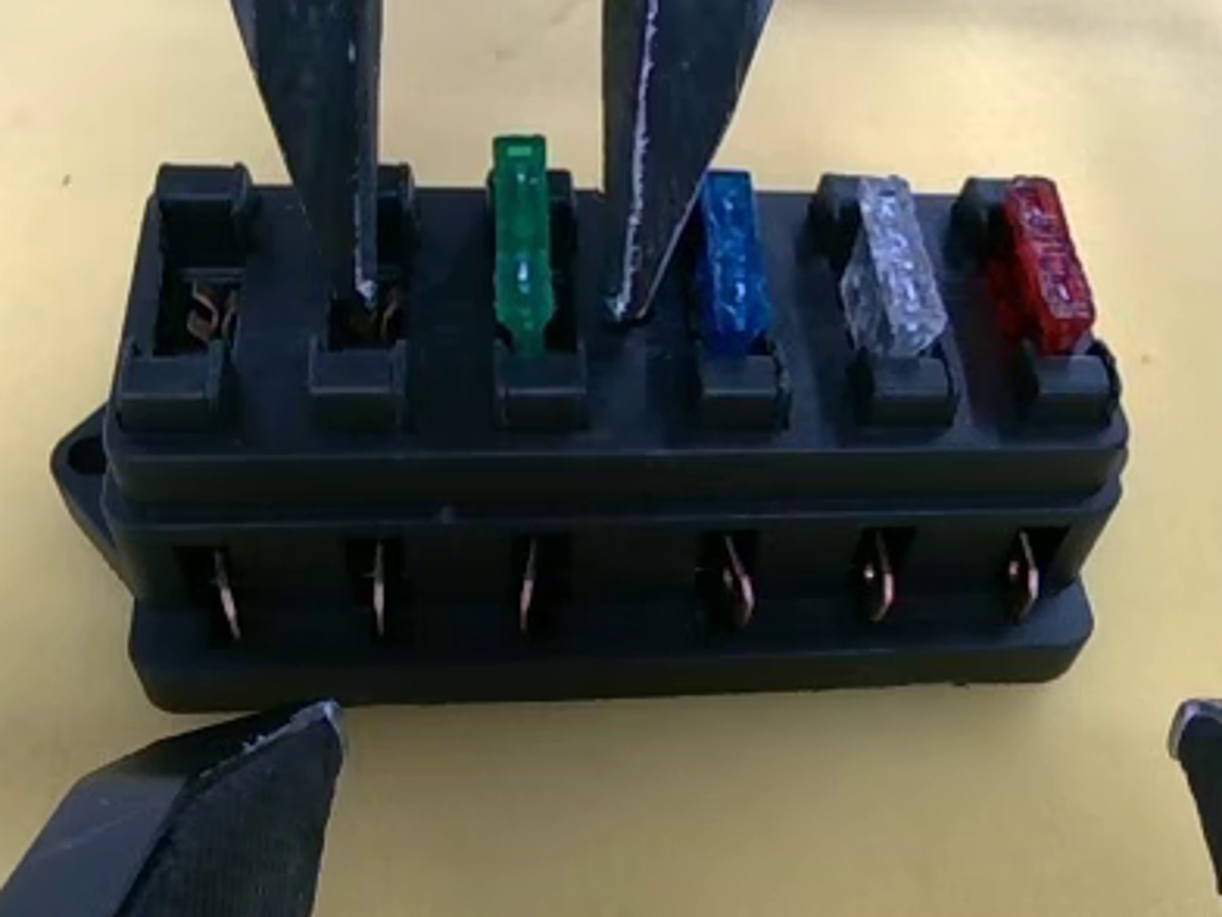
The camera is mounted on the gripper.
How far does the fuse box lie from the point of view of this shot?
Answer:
Roughly 109 millimeters
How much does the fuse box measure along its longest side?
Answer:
Roughly 103 millimeters
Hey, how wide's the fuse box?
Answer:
Roughly 49 millimeters
